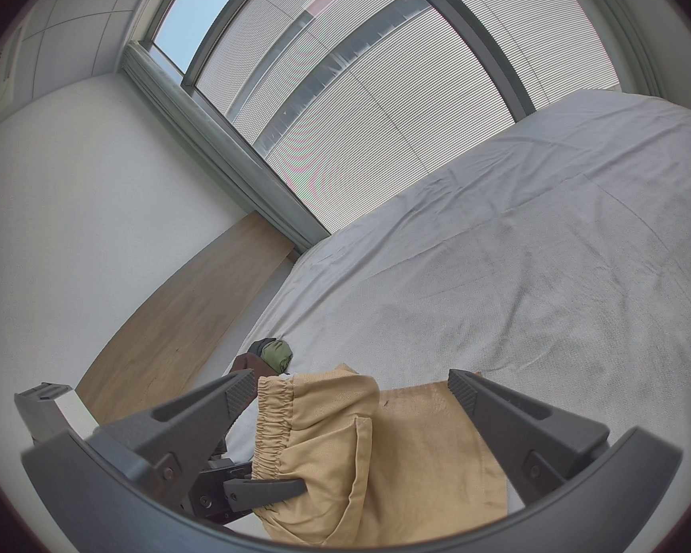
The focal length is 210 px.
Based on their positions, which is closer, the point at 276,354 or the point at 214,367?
the point at 276,354

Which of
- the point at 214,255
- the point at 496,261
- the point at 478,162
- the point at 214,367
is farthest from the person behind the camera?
the point at 214,255

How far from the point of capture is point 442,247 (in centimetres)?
42.6

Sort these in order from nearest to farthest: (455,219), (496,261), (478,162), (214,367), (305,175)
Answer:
(496,261)
(455,219)
(478,162)
(214,367)
(305,175)

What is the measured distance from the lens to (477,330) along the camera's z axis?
9.60 inches

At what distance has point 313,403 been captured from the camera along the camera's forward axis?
0.501 feet

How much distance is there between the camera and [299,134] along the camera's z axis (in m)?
1.056

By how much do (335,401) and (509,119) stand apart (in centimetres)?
134.4

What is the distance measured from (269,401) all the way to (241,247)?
3.985 feet

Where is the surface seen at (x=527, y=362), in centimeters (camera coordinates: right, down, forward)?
(19.6, 9.6, 16.8)

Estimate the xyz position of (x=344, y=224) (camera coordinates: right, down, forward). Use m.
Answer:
(-0.009, -0.346, 1.362)

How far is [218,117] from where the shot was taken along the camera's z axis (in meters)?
1.060

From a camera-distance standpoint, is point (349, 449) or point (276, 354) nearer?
point (349, 449)

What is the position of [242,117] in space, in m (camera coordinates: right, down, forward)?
(-0.693, -1.046, 1.067)

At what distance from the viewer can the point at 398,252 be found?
54.8cm

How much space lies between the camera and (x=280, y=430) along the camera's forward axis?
138 millimetres

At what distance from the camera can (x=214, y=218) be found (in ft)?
3.857

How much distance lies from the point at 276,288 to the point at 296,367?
0.835 m

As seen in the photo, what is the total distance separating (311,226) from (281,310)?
26.35 inches

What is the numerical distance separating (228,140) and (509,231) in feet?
4.874

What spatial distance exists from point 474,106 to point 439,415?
4.106ft

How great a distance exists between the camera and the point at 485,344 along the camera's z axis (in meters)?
0.221
